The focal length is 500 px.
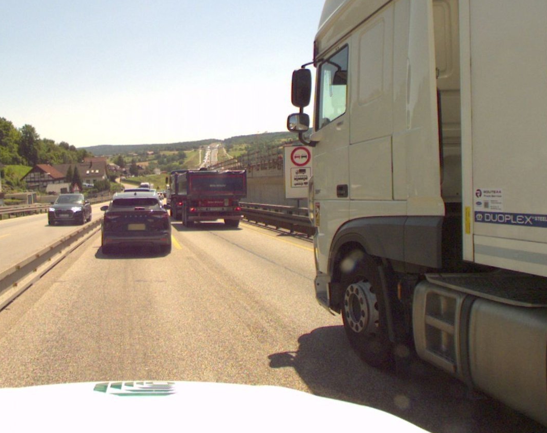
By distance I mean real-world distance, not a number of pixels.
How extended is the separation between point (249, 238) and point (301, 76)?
12.1m

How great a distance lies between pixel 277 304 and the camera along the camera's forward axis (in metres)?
7.06

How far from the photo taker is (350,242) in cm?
488

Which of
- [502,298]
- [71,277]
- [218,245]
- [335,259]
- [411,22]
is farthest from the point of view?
[218,245]

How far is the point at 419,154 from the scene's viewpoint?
12.6 ft

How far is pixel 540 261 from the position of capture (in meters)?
2.80

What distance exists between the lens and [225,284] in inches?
330

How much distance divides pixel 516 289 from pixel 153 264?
8.53 metres

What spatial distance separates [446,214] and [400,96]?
3.27ft

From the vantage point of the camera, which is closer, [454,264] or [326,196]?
[454,264]

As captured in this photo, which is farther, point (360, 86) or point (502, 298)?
point (360, 86)

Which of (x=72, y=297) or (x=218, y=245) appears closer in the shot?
(x=72, y=297)

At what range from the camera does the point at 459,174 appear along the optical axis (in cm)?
343

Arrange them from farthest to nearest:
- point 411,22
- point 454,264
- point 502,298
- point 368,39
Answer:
point 368,39 > point 411,22 > point 454,264 > point 502,298

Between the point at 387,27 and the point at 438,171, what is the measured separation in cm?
136

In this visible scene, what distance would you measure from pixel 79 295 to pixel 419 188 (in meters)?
5.22

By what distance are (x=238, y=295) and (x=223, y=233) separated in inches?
451

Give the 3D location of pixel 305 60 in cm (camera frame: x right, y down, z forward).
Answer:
(27, -153, 521)

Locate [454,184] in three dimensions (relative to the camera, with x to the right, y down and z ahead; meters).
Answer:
(1.02, -0.20, 3.45)

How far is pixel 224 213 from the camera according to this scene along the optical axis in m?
22.9

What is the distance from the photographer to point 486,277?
12.0ft

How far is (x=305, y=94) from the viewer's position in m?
5.64

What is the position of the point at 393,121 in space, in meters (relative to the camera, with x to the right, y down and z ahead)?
(0.84, -0.71, 4.16)
